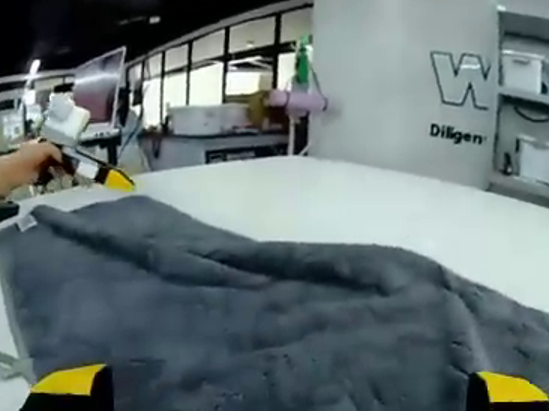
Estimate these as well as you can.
For this image, is the camera closer to the spot at (107, 284) or not, when compared with the spot at (398, 128)? Format: JSON
Answer:
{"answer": true}
the camera and the spot at (422, 101) less than 3 ft apart? Format: JSON
Answer:
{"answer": false}
From the camera, how far is the spot at (179, 83) (feet)? Roughly is fine. Format: JSON
Answer:
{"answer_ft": 18}
Depth of the spot at (354, 0) from the viewer (feet)? Roughly is fine. Format: JSON
Answer:
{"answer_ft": 8}
camera to the spot at (197, 246) distance pls
Use feet. Roughly is fine. Format: JSON
Answer:
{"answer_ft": 1}
need distance the spot at (398, 128) to the spot at (413, 290)
Use feet. Roughly is fine. Format: JSON
Answer:
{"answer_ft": 9}
